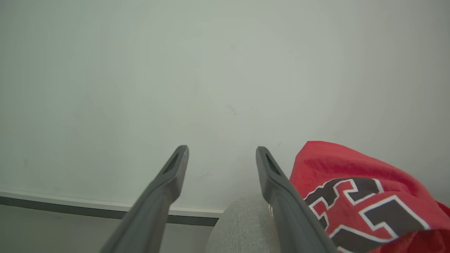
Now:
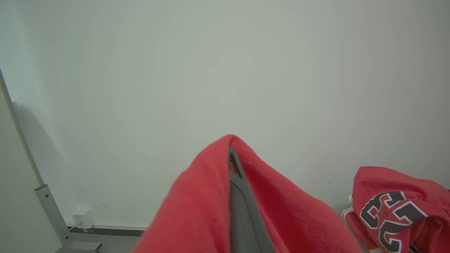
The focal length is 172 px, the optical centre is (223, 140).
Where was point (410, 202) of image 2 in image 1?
[394, 198]
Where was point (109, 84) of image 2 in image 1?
out of view
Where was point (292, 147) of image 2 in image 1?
[231, 117]
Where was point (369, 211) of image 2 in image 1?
[312, 206]
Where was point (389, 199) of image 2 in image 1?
[354, 188]
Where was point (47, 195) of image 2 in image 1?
out of view
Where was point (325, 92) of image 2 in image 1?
[283, 56]
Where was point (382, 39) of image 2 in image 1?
[358, 13]
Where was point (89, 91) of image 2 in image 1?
out of view
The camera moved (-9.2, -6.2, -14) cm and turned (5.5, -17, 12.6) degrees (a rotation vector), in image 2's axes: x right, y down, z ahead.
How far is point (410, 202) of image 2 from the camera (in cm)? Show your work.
Same point in image 1: (394, 198)
Lens distortion: too large to triangulate
Depth ≈ 20.8 cm
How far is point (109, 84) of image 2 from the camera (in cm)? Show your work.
Same point in image 1: out of view, so can't triangulate
Depth ≈ 64.7 cm
